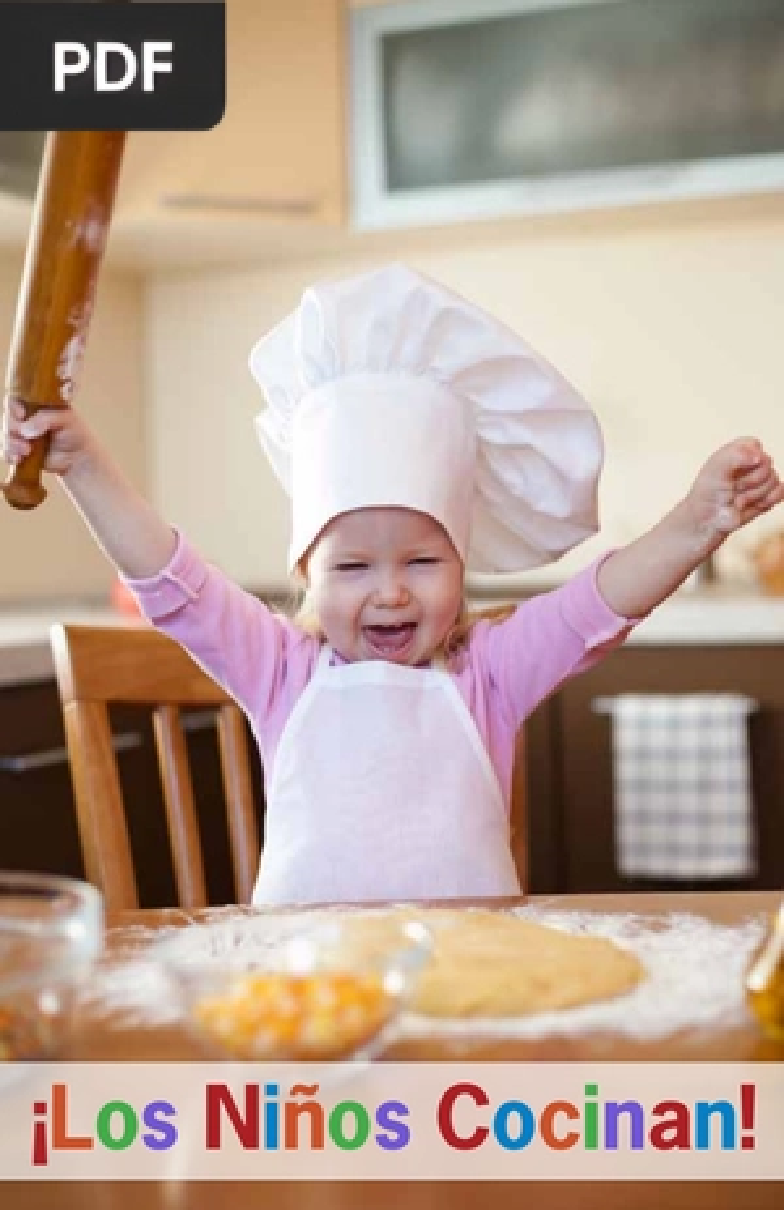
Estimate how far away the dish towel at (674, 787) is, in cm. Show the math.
Edge pixels: (674, 694), (674, 881)
Physical span ~ 20.1 cm
Span in pixels = 881 - 694 = 187 px
Focal length ~ 1620 px
Depth = focal length * physical span / span in pixels = 1620 * 20.1 / 187 = 174.1 cm
